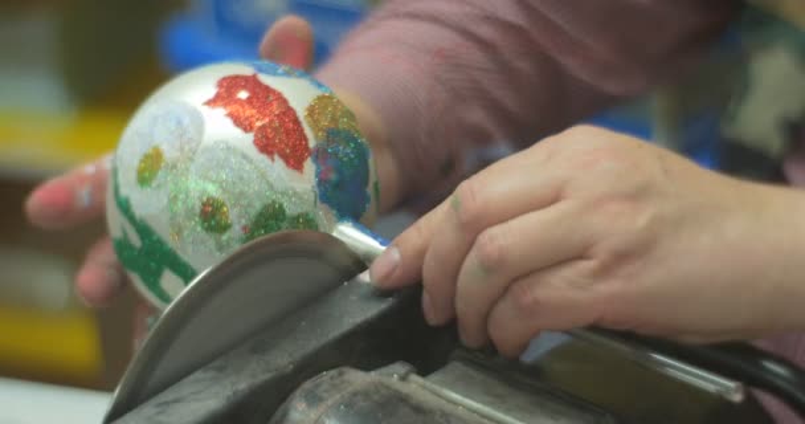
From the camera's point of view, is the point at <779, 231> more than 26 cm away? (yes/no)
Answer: yes
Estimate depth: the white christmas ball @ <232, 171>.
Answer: It's about 52.6 cm away.
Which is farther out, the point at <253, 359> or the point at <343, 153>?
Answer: The point at <343, 153>, it's more distant.
